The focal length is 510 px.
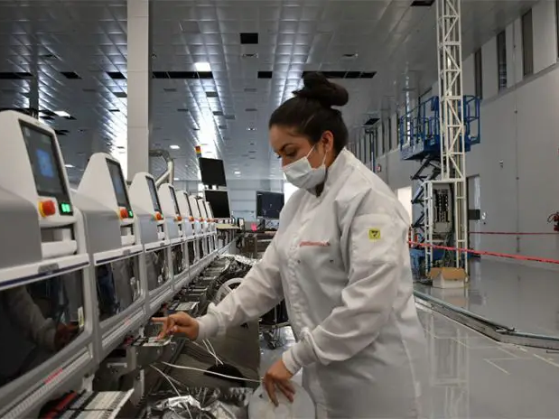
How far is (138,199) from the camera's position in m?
3.40

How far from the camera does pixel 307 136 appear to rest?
5.50 ft

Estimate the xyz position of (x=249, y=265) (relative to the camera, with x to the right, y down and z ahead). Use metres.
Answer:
(-0.35, 0.67, 6.00)

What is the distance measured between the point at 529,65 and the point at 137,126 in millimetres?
9131

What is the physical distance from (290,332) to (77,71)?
436 inches

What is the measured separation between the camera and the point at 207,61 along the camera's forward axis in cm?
1356

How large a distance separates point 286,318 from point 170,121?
16426 millimetres

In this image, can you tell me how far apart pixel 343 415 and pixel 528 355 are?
3.71 metres

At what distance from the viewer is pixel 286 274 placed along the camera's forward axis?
175 cm

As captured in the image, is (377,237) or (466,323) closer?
(377,237)

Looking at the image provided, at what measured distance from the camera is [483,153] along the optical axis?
14.1m

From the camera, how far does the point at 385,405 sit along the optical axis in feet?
5.47

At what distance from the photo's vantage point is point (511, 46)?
12327 millimetres

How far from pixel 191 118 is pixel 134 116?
1207 cm

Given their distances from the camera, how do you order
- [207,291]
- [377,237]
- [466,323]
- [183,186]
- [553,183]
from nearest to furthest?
1. [377,237]
2. [207,291]
3. [466,323]
4. [553,183]
5. [183,186]

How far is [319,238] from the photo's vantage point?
167cm

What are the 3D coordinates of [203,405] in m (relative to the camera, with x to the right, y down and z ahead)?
(-0.32, 0.83, 2.15)

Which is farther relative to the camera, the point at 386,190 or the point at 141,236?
the point at 141,236

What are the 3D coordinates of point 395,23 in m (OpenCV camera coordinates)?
(2.59, -4.12, 11.33)

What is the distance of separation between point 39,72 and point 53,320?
14.6 metres

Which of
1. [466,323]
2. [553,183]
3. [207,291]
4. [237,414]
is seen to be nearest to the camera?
[237,414]

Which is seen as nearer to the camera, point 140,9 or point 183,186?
point 140,9

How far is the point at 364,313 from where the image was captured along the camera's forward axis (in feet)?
4.92
